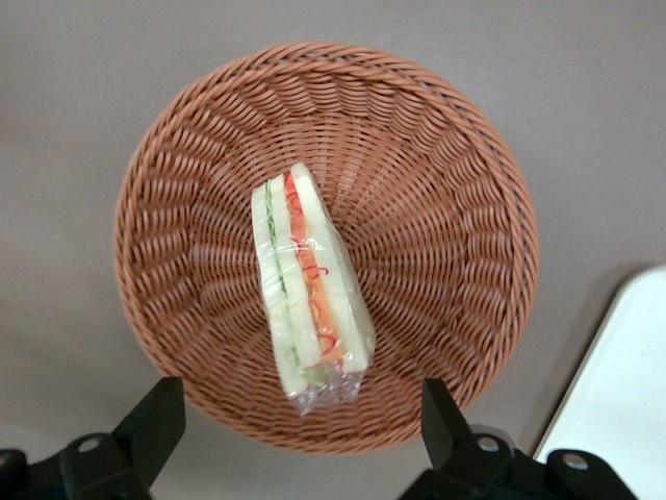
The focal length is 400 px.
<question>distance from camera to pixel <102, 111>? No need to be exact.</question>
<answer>approx. 32 centimeters</answer>
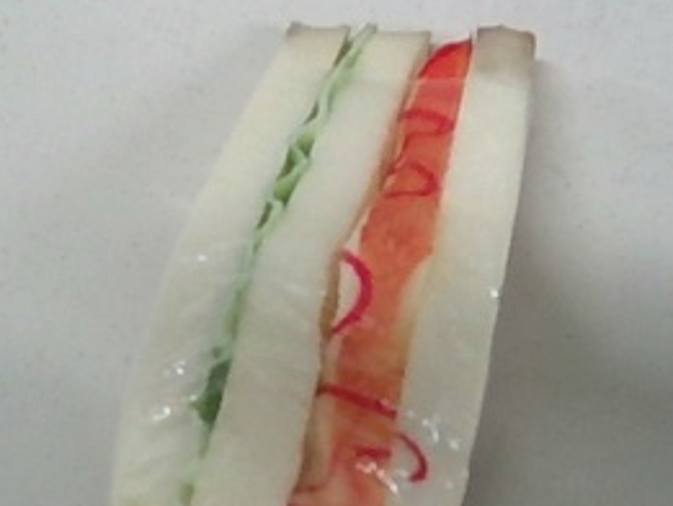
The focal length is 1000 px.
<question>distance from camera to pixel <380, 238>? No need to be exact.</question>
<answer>approx. 15 centimeters</answer>
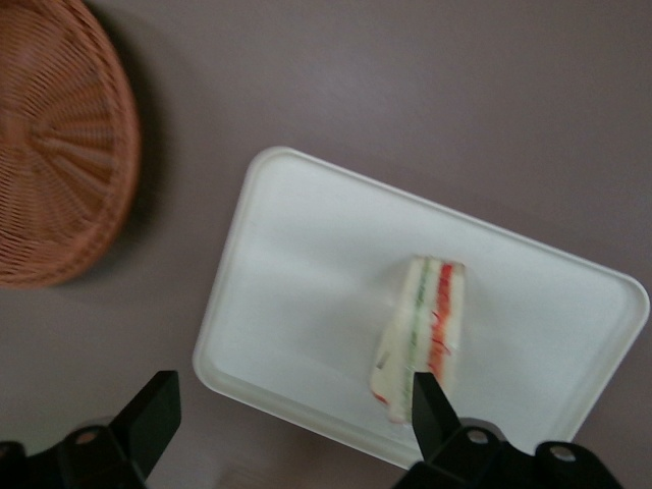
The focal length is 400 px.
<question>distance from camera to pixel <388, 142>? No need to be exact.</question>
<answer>approx. 35 centimeters</answer>
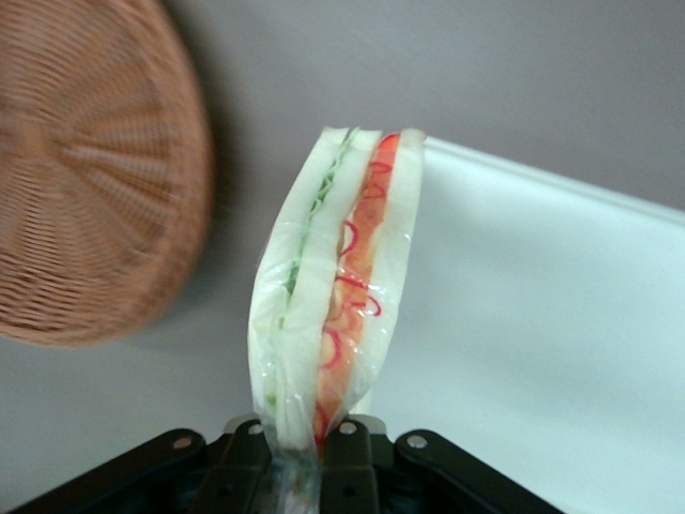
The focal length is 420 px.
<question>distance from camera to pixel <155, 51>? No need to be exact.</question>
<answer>approx. 22 centimeters</answer>
